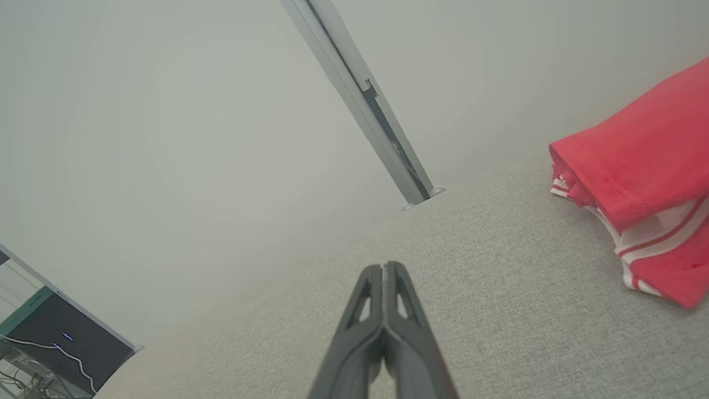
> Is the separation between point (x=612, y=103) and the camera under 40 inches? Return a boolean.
true
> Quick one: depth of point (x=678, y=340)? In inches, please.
approx. 6.4 inches
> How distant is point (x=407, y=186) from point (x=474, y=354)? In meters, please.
approx. 0.569 meters
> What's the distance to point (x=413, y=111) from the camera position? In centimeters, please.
approx. 70.8 centimeters
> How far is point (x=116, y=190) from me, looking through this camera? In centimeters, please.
approx. 85.6 centimeters
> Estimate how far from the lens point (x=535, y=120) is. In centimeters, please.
approx. 67.9 centimeters
